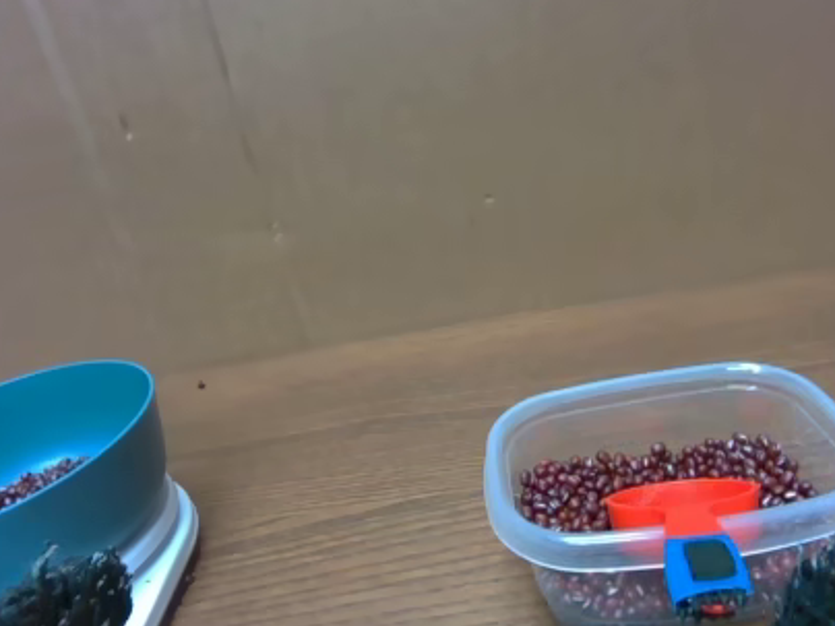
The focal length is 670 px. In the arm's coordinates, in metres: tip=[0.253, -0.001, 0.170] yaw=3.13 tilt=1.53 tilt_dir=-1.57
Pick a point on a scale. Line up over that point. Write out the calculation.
Scale: pixel (156, 556)
Spot straight below the gripper: below the picture
Error right in the picture ≈ -0.200 m
Error up in the picture ≈ 0.204 m
Picture right, in the arm's axes = (cos(yaw), sin(yaw)) = (cos(3.13), sin(3.13)) = (-1.000, 0.012)
Picture up, in the arm's axes = (-sin(yaw), cos(yaw)) = (-0.012, -1.000)
Move = error right × picture right + error up × picture up = -0.200 × (-1.000, 0.012) + 0.204 × (-0.012, -1.000) = (0.198, -0.206) m
Target = tip + move = (0.253, -0.001) + (0.198, -0.206) = (0.451, -0.207) m
Distance to move = √(0.198² + (-0.206)²) = 0.286 m
Already lined up (within 0.02 m)? 0.286 ≥ 0.02, so no
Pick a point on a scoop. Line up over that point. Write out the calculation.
Scoop: pixel (709, 554)
Spot straight below the gripper: below the picture
Error right in the picture ≈ 0.061 m
Error up in the picture ≈ 0.085 m
Picture right, in the arm's axes = (cos(yaw), sin(yaw)) = (cos(3.13), sin(3.13)) = (-1.000, 0.012)
Picture up, in the arm's axes = (-sin(yaw), cos(yaw)) = (-0.012, -1.000)
Move = error right × picture right + error up × picture up = 0.061 × (-1.000, 0.012) + 0.085 × (-0.012, -1.000) = (-0.062, -0.084) m
Target = tip + move = (0.253, -0.001) + (-0.062, -0.084) = (0.191, -0.085) m
Distance to move = √((-0.062)² + (-0.084)²) = 0.104 m
Already lined up (within 0.02 m)? 0.104 ≥ 0.02, so no
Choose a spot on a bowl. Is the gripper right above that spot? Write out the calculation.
Bowl: pixel (77, 410)
Spot straight below the gripper: below the picture
Error right in the picture ≈ -0.273 m
Error up in the picture ≈ 0.294 m
Picture right, in the arm's axes = (cos(yaw), sin(yaw)) = (cos(3.13), sin(3.13)) = (-1.000, 0.012)
Picture up, in the arm's axes = (-sin(yaw), cos(yaw)) = (-0.012, -1.000)
Move = error right × picture right + error up × picture up = -0.273 × (-1.000, 0.012) + 0.294 × (-0.012, -1.000) = (0.269, -0.297) m
Target = tip + move = (0.253, -0.001) + (0.269, -0.297) = (0.522, -0.298) m
Distance to move = √(0.269² + (-0.297)²) = 0.401 m
Lined up (within 0.02 m)? 0.401 ≥ 0.02, so no
